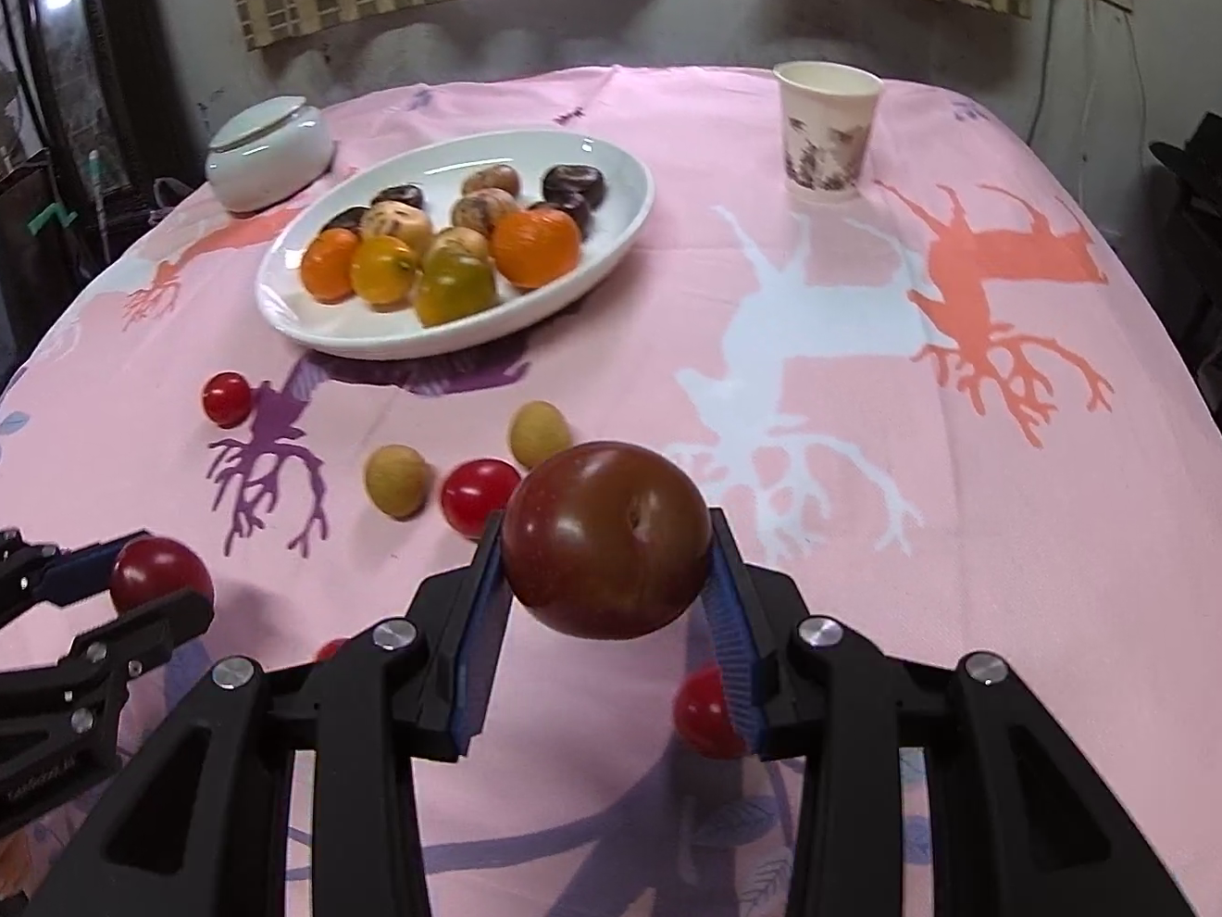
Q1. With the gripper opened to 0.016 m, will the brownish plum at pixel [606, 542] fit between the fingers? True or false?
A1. false

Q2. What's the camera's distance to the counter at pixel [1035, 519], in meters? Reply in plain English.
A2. The z-distance from the camera to the counter at pixel [1035, 519] is 0.173 m.

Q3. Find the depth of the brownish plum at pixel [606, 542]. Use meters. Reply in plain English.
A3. Measured from the camera, the brownish plum at pixel [606, 542] is 0.094 m away.

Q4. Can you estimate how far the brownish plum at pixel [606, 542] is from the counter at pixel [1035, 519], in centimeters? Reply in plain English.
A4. As the crow flies, the counter at pixel [1035, 519] to the brownish plum at pixel [606, 542] is 18.6 cm.

